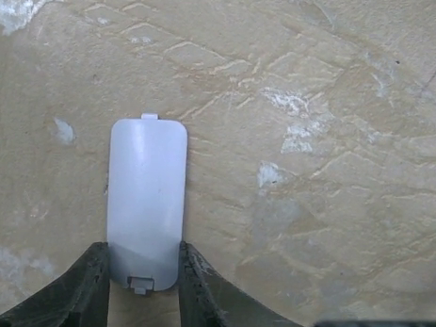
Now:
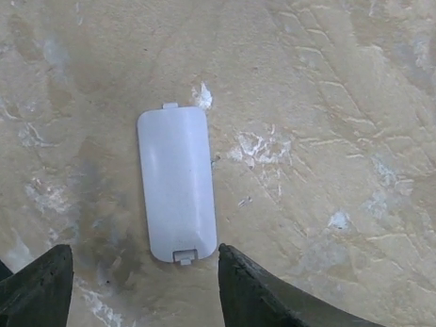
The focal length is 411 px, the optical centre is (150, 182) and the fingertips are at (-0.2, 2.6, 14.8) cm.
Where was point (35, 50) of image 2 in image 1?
out of view
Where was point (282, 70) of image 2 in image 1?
[121, 61]
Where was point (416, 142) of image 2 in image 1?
[302, 53]
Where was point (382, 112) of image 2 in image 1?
[247, 44]
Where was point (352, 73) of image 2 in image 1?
[192, 25]
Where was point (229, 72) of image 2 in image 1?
[72, 93]
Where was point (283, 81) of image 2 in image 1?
[129, 71]
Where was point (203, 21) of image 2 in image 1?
[21, 61]
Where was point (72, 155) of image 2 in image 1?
out of view
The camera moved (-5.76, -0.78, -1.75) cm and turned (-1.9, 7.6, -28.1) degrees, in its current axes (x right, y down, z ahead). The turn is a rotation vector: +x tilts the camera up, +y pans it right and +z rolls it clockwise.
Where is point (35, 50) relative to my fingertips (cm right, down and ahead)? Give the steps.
In image 1: out of view, so can't triangulate
Depth ≈ 15.8 cm
Right of the camera = (x - centre x) × depth / focal length = (35 - 150) × 15.8 / 411 = -4.4 cm
Down from the camera = (y - centre y) × depth / focal length = (50 - 182) × 15.8 / 411 = -5.1 cm
Offset = (right, down, depth) - fingertips = (-4.4, -5.1, 15.8) - (-0.2, 2.6, 14.8) = (-4.2, -7.7, 1.0) cm
Between the fingers? no
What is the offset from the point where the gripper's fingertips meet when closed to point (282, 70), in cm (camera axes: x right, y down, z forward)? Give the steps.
In image 1: (121, 61)
Lens distortion: small
Without the rotation = (121, 61) rotated by (1.9, -7.6, 28.1) degrees = (132, 33)
Parallax in x = 132 - 282 = -150 px
Pixels from centre = 132 - 150 = -18 px
Depth = (focal length × move right - pixels from centre × move ahead) / parallax = (411 × (-5.76) - (-18) × (-1.75)) / (-150) = (-2367.36 - 31.5) / (-150) = -2398.86 / (-150) = 16.0 cm
Right of the camera = (x - centre x) × depth / focal length = (282 - 150) × 16.0 / 411 = 5.1 cm
Down from the camera = (y - centre y) × depth / focal length = (70 - 182) × 16.0 / 411 = -4.4 cm
Offset = (right, down, depth) - fingertips = (5.1, -4.4, 16.0) - (-0.2, 2.6, 14.8) = (5.3, -7.0, 1.2) cm
Between the fingers? no
